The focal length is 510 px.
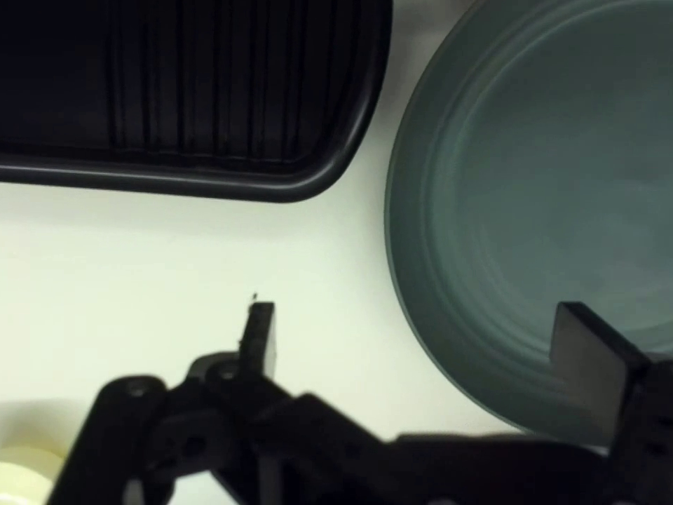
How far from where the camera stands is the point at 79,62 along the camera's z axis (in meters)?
0.246

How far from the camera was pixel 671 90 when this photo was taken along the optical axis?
0.824 ft

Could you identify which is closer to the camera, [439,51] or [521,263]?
[439,51]

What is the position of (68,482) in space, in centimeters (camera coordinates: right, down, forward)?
(-4.4, 3.7, 8.2)

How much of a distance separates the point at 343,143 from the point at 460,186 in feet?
0.218

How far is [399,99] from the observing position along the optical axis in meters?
0.255

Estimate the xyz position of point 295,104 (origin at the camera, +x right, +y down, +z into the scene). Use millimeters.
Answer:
(-20, -73, 253)

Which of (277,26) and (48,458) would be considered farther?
(48,458)

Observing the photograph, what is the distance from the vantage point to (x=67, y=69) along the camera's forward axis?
247mm

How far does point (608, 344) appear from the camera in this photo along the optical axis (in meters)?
0.133

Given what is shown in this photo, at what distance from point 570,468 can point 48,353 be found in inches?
11.36

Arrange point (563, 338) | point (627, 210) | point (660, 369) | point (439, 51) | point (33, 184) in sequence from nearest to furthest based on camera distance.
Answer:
point (660, 369), point (563, 338), point (439, 51), point (33, 184), point (627, 210)

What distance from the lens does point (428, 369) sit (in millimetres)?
299

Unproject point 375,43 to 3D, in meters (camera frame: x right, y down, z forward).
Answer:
(0.016, -0.089, 0.221)

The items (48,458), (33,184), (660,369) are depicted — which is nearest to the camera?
(660,369)

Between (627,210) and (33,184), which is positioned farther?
(627,210)

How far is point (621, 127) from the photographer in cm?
25.6

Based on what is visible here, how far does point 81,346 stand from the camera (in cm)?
29.0

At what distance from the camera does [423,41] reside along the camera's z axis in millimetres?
248

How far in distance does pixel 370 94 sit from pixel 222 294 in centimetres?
13.3

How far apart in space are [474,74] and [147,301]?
20.5cm

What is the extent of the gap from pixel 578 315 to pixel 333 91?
0.156m

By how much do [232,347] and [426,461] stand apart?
0.732 feet
